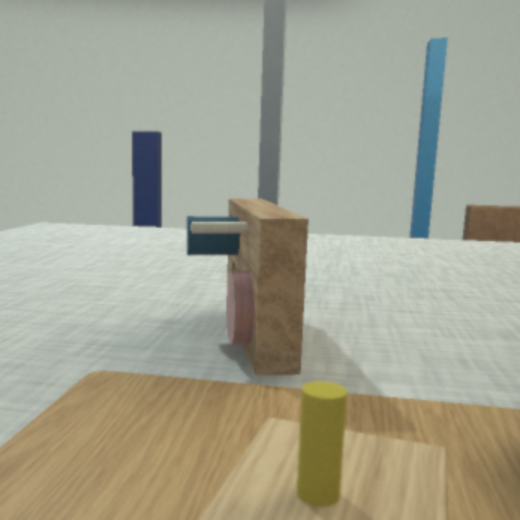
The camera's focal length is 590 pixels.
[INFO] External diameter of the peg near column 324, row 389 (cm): 1.0
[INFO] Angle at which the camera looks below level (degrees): 10
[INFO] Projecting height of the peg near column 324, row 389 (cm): 2.6
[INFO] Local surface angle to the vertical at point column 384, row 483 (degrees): 90
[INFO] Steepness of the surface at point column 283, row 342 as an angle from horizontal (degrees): 90
